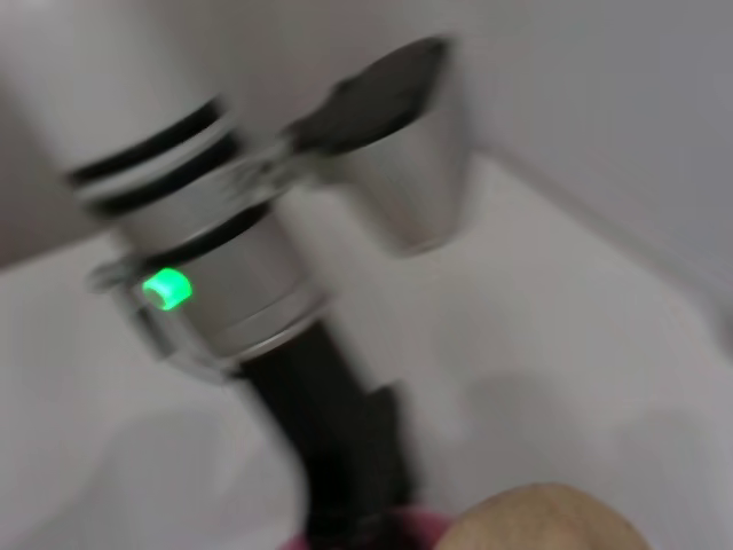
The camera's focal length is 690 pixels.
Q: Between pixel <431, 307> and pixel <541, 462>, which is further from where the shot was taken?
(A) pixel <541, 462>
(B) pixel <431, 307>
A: B
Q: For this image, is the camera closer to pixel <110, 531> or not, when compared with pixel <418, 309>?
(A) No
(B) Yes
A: B
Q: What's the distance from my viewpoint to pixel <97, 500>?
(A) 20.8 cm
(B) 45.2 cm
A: B
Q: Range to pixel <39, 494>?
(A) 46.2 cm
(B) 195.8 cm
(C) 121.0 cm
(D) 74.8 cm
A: A
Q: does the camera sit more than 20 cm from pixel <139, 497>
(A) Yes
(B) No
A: A
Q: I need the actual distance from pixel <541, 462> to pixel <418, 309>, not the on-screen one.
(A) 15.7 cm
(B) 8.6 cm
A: A
